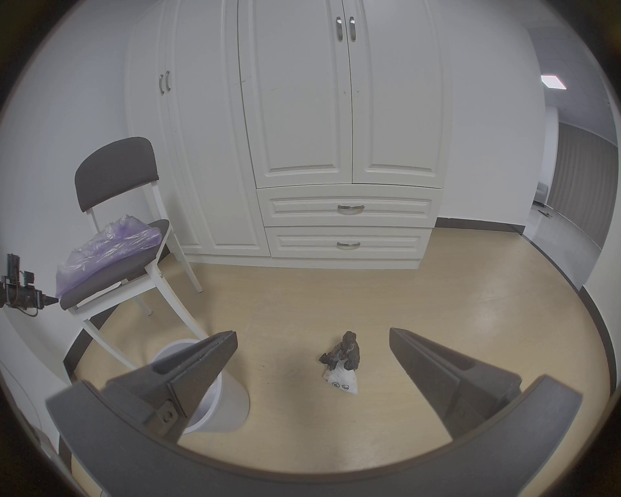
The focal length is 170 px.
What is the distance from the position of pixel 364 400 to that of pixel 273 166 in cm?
86.5

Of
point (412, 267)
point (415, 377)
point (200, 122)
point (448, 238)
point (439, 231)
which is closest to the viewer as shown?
point (415, 377)

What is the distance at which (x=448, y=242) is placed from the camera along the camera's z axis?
102.3cm

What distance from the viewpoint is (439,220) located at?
117.2cm

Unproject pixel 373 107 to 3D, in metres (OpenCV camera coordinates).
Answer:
(0.220, -0.491, 0.457)

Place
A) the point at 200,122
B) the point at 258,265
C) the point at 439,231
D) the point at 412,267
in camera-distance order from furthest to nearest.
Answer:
the point at 439,231, the point at 258,265, the point at 412,267, the point at 200,122

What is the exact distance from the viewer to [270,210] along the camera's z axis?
728 millimetres

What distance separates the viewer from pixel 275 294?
0.77 metres

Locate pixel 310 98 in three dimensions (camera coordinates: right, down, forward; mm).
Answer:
(-1, -525, 465)

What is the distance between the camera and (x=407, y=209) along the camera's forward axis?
0.64 meters

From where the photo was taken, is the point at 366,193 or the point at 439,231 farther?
the point at 439,231

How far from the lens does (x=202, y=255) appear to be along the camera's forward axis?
0.96 meters

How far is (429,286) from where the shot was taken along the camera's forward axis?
0.71 meters

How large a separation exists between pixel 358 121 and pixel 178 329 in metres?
1.12

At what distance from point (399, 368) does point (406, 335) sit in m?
0.55

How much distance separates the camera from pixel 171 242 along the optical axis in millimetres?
618

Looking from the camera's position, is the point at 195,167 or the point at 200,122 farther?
the point at 195,167

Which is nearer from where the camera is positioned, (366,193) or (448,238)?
(366,193)

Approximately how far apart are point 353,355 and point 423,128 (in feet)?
2.54

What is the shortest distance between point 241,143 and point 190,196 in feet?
1.31

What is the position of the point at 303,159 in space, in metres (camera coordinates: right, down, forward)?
(-0.027, -0.342, 0.594)

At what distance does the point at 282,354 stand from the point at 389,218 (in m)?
0.68

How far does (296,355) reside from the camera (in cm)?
52.0
